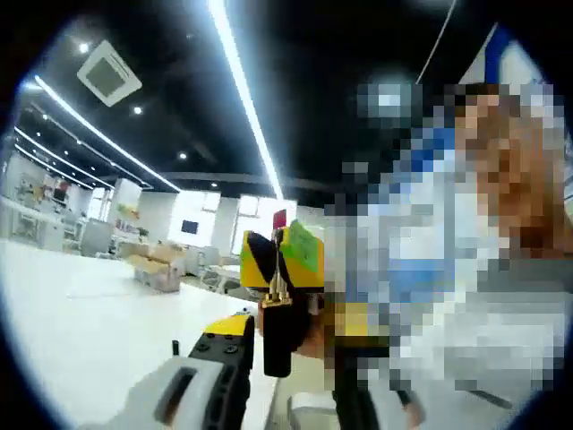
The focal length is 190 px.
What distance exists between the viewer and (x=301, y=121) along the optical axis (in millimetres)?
2456

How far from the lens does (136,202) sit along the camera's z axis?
3705mm

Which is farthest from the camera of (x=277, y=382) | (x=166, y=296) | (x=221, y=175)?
(x=221, y=175)

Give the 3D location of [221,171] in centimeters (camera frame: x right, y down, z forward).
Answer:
(-169.3, -131.7, 426.6)

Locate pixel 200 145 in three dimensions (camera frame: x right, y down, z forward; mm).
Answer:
(-1762, -1566, 3164)

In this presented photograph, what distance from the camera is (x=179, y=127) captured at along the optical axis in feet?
8.40

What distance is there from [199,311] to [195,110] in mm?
2848

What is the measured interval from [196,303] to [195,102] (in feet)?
8.79

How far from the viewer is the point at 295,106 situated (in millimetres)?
2171

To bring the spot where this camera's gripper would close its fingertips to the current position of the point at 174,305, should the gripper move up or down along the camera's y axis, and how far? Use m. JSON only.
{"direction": "down", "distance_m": 0.240}

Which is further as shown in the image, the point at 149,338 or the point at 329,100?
the point at 329,100

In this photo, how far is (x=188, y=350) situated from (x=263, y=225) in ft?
15.48

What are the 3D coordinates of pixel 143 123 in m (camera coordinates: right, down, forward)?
(-2.635, -1.831, 2.222)

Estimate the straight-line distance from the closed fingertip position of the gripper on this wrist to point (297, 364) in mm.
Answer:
351

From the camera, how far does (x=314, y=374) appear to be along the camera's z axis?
11.99 inches

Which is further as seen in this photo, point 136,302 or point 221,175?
point 221,175

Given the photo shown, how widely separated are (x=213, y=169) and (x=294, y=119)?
2600 millimetres

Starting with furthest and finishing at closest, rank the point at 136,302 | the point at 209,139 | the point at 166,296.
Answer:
the point at 209,139 → the point at 166,296 → the point at 136,302

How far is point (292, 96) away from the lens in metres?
2.00

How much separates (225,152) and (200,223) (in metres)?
2.49

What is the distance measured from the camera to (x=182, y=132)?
2692mm

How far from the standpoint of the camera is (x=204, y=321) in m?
0.50

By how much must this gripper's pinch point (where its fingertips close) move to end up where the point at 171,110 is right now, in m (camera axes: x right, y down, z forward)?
(-1.866, -1.847, 1.979)

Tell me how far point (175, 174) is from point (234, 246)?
263.1 cm

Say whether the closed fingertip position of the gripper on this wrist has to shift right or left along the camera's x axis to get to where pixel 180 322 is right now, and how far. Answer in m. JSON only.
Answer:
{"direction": "left", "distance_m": 0.324}

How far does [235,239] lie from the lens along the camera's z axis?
4897mm

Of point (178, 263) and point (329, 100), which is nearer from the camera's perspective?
point (178, 263)
